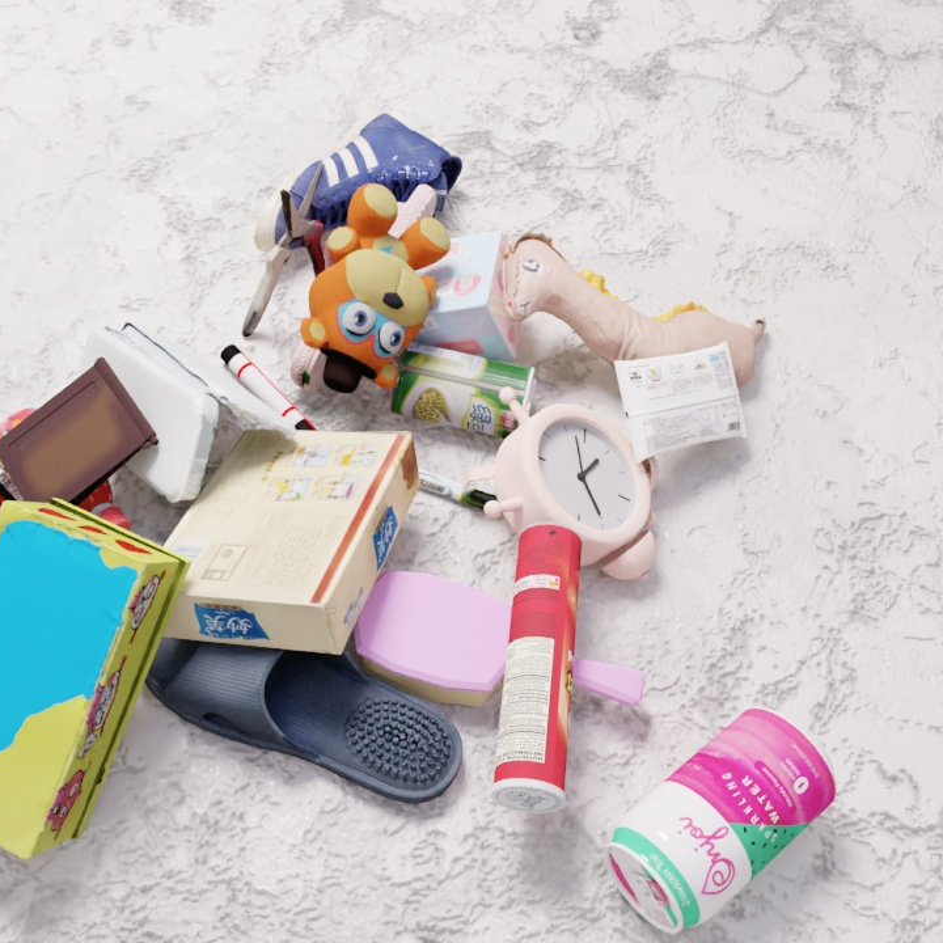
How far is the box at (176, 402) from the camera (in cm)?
100.5
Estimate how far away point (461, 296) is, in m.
1.065
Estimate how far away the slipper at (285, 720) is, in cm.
90.0
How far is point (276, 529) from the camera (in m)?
0.909
